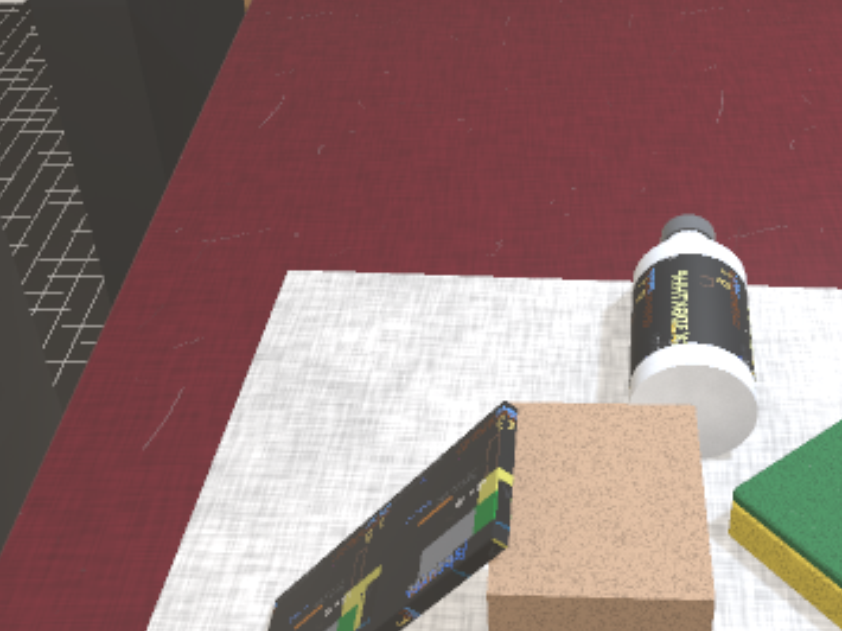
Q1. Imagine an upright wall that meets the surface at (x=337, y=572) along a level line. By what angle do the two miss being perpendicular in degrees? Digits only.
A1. 49

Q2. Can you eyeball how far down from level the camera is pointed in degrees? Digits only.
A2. 38

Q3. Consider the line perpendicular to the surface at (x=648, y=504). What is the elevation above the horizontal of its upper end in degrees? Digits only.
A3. 90

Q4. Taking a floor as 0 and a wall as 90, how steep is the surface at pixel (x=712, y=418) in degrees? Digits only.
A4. 90

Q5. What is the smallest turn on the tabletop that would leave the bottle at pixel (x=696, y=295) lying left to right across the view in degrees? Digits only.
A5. 81

